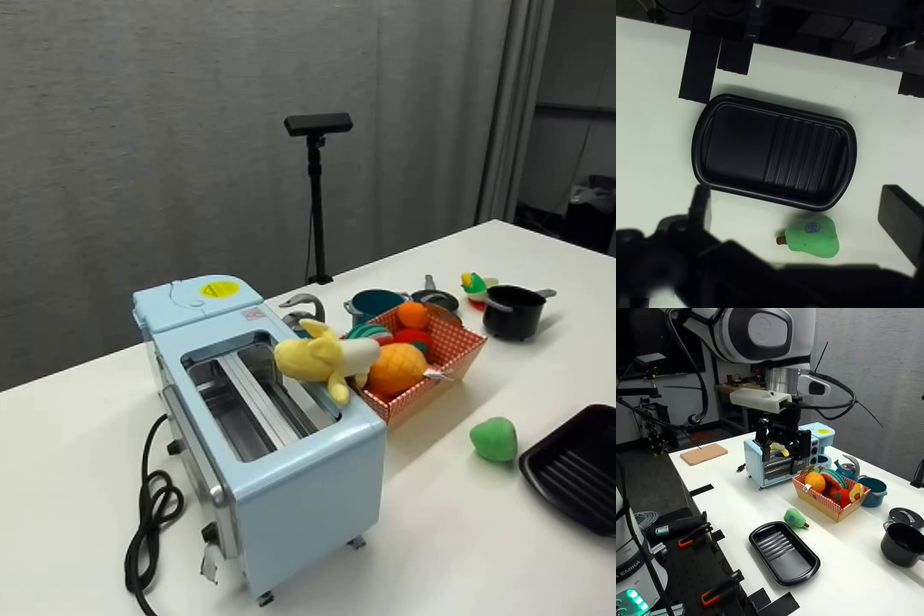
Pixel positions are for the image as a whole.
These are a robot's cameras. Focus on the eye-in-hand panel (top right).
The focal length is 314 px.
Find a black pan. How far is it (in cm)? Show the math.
Pixel: (740, 141)
Edges: (693, 135), (853, 171)
Size in pixels = sqrt((853 - 693)^2 + (171 - 135)^2) = 164 px
Actual size: about 26.4 cm
Depth = focal length * actual size / size in pixels = 314 * 26.4 / 164 = 50.5 cm
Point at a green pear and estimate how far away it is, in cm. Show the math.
Pixel: (815, 239)
Edges: (786, 227), (838, 239)
Size in pixels = sqrt((838 - 786)^2 + (239 - 227)^2) = 53 px
Actual size: about 8.4 cm
Depth = focal length * actual size / size in pixels = 314 * 8.4 / 53 = 49.8 cm
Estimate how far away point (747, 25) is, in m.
0.47
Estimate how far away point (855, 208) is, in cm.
54.0
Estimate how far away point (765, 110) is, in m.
0.51
